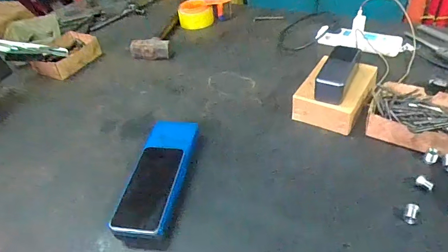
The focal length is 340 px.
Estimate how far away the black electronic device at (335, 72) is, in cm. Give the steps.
Edges: (348, 47), (323, 102)
Physical size ~ 11.8 cm
Apparent size = sqrt((348 - 323)**2 + (102 - 47)**2) = 60 px
Depth = focal length * physical size / apparent size = 340 * 11.8 / 60 = 66.9 cm
